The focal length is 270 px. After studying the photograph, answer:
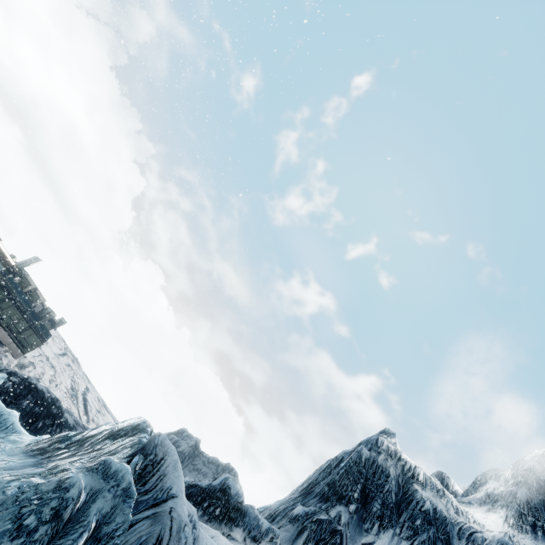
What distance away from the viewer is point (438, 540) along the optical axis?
15484mm

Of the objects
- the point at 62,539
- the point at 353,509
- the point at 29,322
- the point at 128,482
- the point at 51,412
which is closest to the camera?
the point at 62,539

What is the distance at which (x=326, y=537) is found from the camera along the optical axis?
1454 centimetres

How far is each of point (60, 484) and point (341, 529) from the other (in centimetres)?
1731

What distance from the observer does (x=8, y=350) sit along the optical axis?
2703 centimetres

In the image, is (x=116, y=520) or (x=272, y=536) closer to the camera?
(x=116, y=520)

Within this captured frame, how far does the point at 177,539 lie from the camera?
418cm

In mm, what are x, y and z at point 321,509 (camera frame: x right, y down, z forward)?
(2917, 14129, 16234)

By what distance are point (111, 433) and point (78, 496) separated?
255 cm

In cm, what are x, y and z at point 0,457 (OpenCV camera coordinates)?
(-505, 344, 506)

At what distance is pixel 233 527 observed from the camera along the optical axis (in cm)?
1367

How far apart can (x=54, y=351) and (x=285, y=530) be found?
48.1m

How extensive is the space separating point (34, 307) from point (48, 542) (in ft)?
151

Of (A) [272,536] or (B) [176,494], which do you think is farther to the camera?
(A) [272,536]

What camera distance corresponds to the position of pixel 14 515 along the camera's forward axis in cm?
324

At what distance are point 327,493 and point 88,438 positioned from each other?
17.5 meters

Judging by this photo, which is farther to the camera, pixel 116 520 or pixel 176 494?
pixel 176 494

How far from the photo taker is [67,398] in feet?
126

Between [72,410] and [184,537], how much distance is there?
46066 millimetres

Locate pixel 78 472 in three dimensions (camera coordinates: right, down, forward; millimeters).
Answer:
(-2991, 3083, 4207)

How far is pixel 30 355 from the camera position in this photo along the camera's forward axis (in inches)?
1335

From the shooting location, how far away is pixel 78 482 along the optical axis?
3881 mm

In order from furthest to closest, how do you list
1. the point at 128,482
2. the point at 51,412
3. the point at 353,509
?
the point at 51,412
the point at 353,509
the point at 128,482
